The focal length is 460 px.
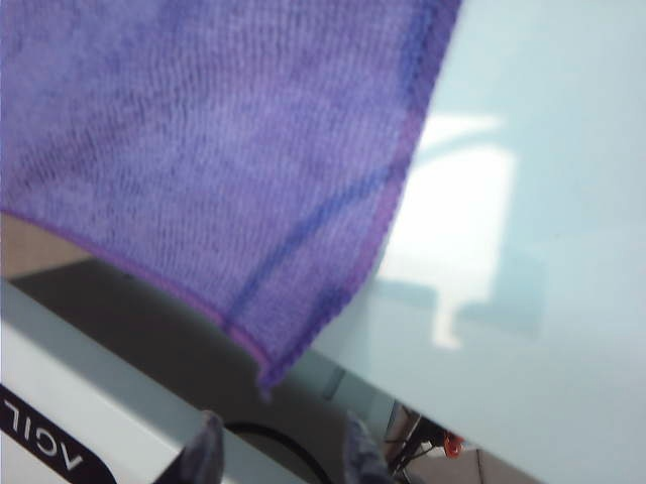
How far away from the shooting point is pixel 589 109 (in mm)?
92

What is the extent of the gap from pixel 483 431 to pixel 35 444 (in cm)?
20.1

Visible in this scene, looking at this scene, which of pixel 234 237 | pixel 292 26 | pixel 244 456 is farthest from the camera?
pixel 244 456

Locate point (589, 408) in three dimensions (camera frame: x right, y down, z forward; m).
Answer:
(0.063, 0.041, 0.112)

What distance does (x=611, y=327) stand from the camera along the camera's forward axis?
0.341ft

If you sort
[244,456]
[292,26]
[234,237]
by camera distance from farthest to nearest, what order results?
1. [244,456]
2. [234,237]
3. [292,26]

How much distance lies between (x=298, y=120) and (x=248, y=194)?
0.03m

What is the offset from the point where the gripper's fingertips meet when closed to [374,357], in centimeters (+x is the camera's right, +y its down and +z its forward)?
(2.2, -0.4, 3.4)

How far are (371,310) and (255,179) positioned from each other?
0.05 m

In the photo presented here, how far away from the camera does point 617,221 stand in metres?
0.10

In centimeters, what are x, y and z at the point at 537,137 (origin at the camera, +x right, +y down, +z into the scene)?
(4.4, -2.2, 9.8)

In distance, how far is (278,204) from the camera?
0.403ft

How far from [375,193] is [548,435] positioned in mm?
76

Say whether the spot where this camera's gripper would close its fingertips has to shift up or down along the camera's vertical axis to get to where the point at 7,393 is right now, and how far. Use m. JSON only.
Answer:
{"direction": "down", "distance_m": 0.033}

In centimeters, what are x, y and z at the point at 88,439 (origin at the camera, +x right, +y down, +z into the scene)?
(-10.4, 8.6, 19.9)

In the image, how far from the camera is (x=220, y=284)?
0.14 m

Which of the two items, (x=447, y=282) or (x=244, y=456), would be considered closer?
(x=447, y=282)

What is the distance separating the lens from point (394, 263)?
0.392ft

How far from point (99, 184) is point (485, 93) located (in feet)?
0.38

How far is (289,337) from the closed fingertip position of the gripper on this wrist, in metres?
0.03

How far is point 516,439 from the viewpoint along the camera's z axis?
12.1 centimetres

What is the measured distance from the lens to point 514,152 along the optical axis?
10.0cm

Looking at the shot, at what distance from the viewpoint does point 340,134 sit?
11.1 centimetres

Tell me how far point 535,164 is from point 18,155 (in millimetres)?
155

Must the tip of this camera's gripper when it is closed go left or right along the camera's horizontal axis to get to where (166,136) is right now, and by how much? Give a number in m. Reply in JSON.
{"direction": "left", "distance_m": 0.037}

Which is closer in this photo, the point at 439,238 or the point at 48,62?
the point at 439,238
